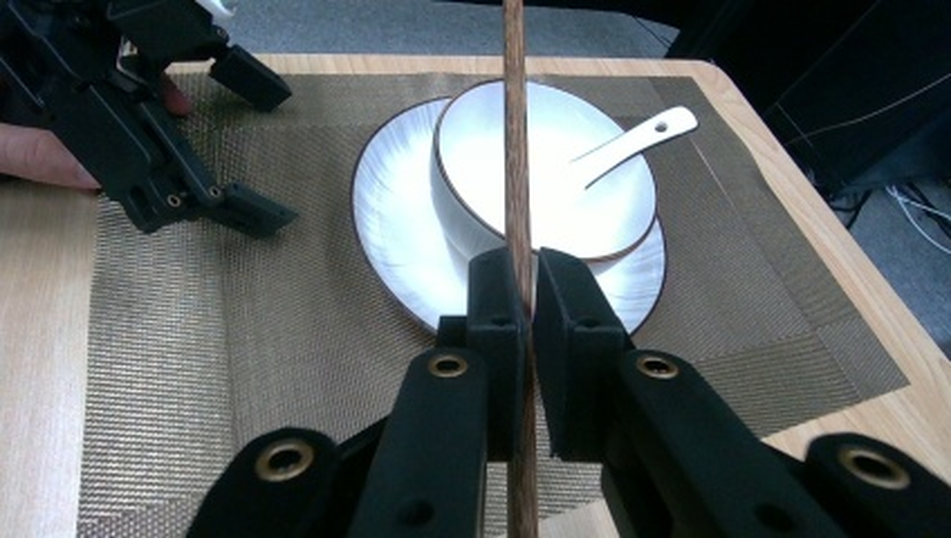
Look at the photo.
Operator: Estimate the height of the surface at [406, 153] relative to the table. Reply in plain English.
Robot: Relative to the table, the height of the surface at [406, 153] is 1.9 cm.
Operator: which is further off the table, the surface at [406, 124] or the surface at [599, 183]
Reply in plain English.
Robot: Of the surface at [406, 124] and the surface at [599, 183], the surface at [599, 183] is higher.
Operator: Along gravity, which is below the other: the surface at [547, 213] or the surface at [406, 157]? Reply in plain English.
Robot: Of the surface at [547, 213] and the surface at [406, 157], the surface at [406, 157] is lower.
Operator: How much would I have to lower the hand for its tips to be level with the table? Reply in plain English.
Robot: To bring its tips level with the table, the hand must descend 14.0 cm.
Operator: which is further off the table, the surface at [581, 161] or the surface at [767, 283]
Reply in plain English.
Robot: Of the surface at [581, 161] and the surface at [767, 283], the surface at [581, 161] is higher.
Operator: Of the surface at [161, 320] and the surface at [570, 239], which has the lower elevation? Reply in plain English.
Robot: The one that's lower is the surface at [161, 320].
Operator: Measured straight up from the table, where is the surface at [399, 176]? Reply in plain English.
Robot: Relative to the table, the height of the surface at [399, 176] is 1.6 cm.
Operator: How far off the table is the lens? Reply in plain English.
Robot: The camera is 23.4 cm above the table.
